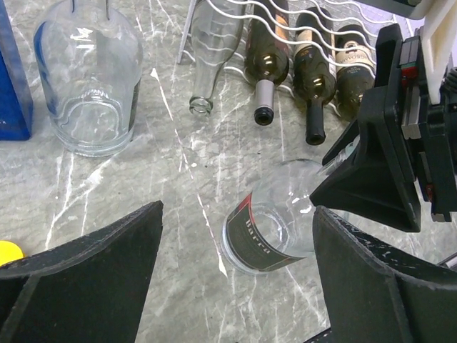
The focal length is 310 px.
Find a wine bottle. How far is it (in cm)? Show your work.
Position in the image: (314, 80)
Opposite edges: (293, 78), (335, 78)
Apparent size = 335 − 293 = 42 px
Real size ≈ 6.8 cm
Depth = focal length × real size / apparent size = 310 × 6.8 / 42 = 50.2 cm
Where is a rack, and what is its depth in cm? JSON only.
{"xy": [350, 17], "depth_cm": 59.7}
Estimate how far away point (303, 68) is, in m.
0.52
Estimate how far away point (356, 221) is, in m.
0.48
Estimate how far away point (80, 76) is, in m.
0.28
